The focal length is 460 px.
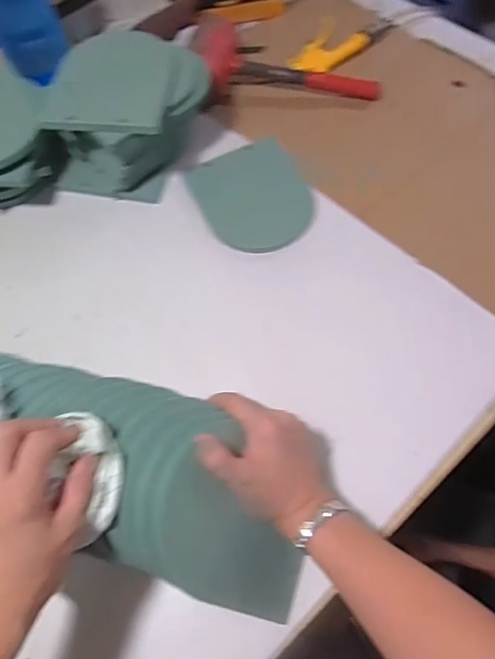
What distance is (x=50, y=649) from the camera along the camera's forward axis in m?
0.416

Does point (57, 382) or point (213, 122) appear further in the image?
point (213, 122)

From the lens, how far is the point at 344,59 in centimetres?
78.1

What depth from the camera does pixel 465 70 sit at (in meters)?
0.756

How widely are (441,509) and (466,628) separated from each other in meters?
0.847

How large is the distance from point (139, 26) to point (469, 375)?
2.438 feet

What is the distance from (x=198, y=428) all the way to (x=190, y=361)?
171mm

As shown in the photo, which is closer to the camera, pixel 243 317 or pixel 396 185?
pixel 243 317

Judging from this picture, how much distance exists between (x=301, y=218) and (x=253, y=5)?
0.495 m

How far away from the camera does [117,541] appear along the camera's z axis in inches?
13.90

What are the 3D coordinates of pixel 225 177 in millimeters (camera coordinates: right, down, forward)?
(-31, -213, 644)

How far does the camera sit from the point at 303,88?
28.99 inches

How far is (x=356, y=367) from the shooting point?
1.898ft

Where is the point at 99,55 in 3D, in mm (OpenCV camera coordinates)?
(-186, -345, 578)

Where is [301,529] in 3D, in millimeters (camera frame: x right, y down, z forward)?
(43, 159, 367)

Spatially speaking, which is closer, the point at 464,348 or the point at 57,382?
the point at 57,382

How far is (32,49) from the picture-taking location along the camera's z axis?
669 millimetres

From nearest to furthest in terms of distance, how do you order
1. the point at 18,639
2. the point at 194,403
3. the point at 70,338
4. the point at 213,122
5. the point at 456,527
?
the point at 18,639 < the point at 194,403 < the point at 70,338 < the point at 213,122 < the point at 456,527

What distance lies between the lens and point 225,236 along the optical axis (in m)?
0.611

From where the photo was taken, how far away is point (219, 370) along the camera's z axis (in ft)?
1.848

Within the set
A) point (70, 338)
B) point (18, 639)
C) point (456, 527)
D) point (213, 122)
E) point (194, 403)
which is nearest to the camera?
point (18, 639)

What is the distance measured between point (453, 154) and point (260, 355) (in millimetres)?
446

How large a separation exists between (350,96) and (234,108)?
18.7 cm
